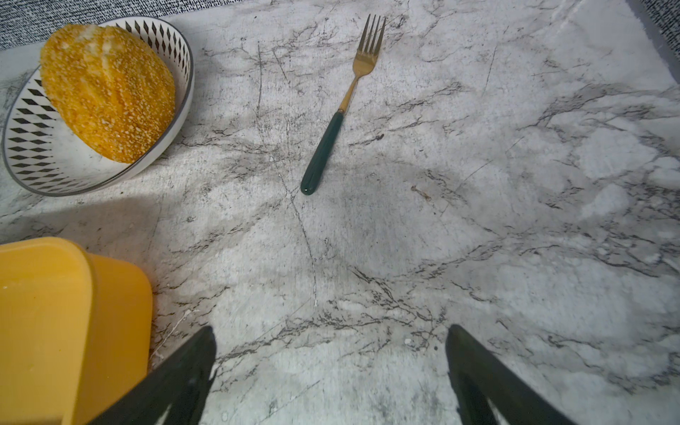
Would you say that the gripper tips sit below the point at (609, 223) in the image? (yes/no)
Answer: Yes
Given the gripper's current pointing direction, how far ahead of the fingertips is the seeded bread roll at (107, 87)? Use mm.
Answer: 160 mm
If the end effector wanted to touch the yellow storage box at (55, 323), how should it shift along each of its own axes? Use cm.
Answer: Left 24.8 cm / down 9.4 cm / forward 8.2 cm
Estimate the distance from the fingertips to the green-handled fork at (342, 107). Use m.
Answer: 0.206 m
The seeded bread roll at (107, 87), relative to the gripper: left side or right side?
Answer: Left
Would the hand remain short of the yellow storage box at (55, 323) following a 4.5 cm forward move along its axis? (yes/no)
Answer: Yes
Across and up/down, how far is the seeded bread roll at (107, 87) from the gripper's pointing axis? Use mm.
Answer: Left 194 mm / up 82 mm
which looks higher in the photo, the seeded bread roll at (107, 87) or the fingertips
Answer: The seeded bread roll at (107, 87)
